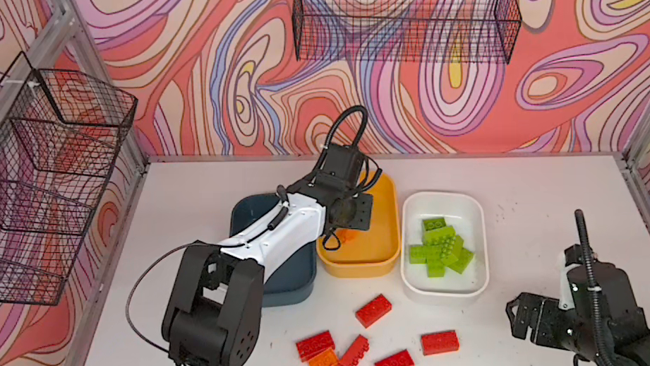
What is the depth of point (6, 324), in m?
0.816
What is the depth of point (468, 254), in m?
1.046
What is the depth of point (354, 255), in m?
1.011
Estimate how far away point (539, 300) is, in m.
0.725
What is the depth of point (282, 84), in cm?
114.1
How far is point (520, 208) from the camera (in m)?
1.151
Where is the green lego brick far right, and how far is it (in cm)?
(461, 258), 101.8 cm
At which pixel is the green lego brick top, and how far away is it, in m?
(445, 237), 1.063 m
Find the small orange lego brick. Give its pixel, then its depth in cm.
(320, 364), 89.9 cm
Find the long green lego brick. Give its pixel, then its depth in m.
(418, 254), 1.047 m
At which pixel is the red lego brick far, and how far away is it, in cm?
(371, 311), 96.9 cm
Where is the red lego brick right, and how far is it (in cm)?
(444, 342), 92.4 cm
